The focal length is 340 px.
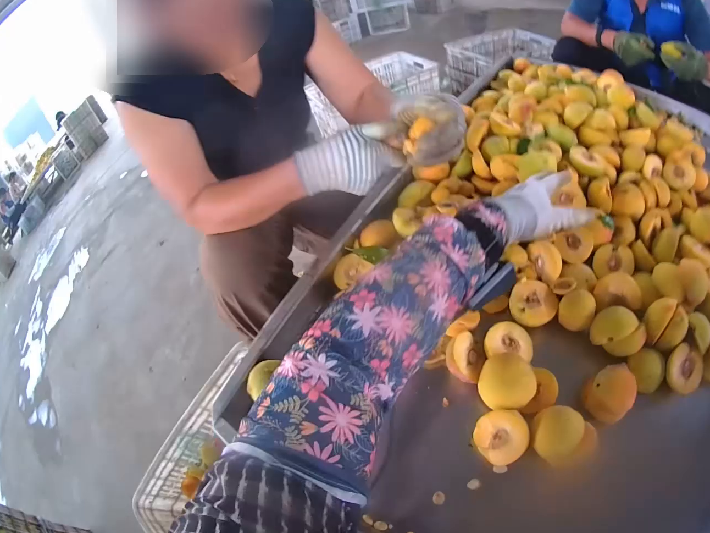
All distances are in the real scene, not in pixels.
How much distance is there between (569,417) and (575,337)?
14.4cm

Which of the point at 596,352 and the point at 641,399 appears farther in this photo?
the point at 596,352

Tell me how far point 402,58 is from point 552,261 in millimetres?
1404

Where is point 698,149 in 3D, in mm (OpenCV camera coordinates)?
(613, -233, 347)

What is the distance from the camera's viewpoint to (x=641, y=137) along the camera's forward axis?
0.40 m

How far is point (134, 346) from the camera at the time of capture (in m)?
1.14

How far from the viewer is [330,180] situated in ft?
1.42

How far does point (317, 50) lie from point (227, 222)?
33.7cm

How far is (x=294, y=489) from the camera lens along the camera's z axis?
0.490 ft

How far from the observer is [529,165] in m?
0.43

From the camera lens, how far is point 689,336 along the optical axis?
25.1 cm

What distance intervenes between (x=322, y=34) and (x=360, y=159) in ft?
0.98

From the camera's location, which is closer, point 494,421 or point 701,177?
point 494,421

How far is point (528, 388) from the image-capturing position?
0.30 m

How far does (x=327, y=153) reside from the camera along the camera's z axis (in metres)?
0.41

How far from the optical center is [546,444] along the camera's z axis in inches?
10.44

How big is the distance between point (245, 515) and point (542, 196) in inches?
15.59

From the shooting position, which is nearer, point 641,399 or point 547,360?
point 641,399

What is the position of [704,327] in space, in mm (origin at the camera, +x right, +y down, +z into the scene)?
(420, 72, 241)

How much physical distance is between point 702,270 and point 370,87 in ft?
1.97

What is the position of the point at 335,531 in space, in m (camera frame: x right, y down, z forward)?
(-0.018, 0.143, 0.144)
